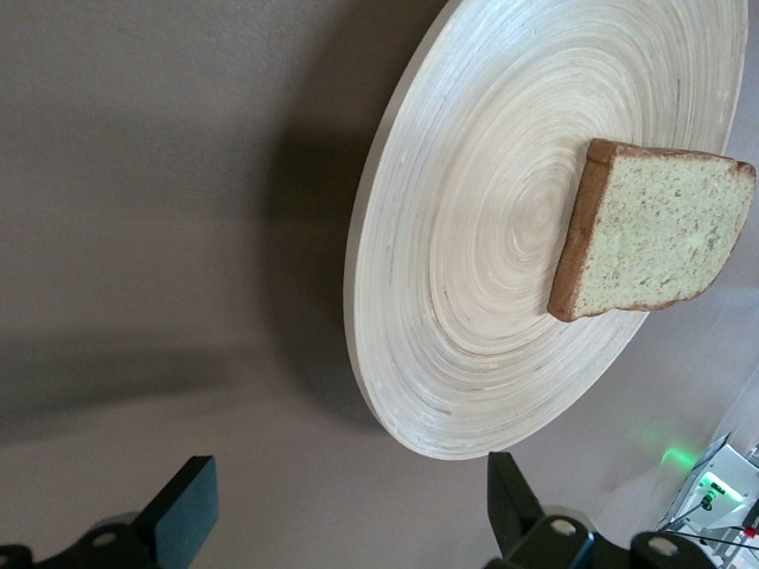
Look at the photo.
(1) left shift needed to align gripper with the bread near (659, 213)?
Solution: No
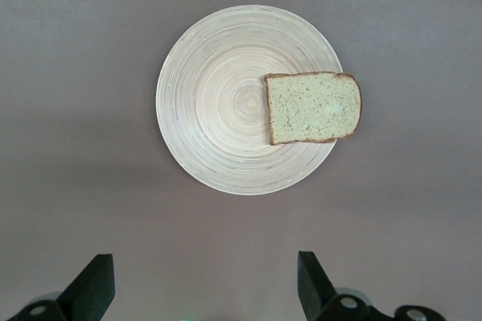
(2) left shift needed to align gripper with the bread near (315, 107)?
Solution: No
